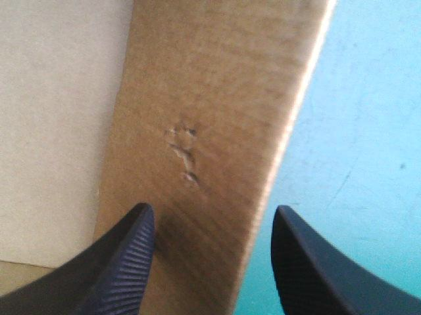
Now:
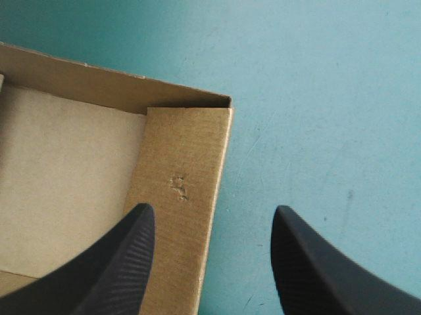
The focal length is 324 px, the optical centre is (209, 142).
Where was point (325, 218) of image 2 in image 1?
[402, 165]
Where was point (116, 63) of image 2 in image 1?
out of view
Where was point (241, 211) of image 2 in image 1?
hidden
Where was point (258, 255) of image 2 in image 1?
hidden
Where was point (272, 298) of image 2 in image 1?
hidden
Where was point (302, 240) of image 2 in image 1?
on the gripper
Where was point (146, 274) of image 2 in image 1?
on the gripper
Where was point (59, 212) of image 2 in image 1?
out of view
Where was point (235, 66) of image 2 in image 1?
out of view
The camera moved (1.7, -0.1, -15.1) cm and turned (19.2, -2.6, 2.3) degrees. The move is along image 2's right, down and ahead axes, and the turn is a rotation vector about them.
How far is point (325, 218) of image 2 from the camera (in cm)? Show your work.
In image 1: (402, 165)
Lens distortion: small
Without the rotation = (402, 165) rotated by (-19.2, 2.6, -2.3) degrees = (443, 274)
Shift in x = 443 − 325 = 118 px
Pixels from centre = 443 − 209 = 234 px
Depth = (focal length × move right − pixels from centre × move ahead) ÷ shift = (324 × 1.7 − 234 × (-15.1)) ÷ 118 = (550.8 − (-3533.4)) ÷ 118 = 4084.2 ÷ 118 = 34.6 cm
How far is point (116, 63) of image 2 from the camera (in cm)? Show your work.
In image 1: out of view, so can't triangulate
Depth by eye ≈ 35.8 cm
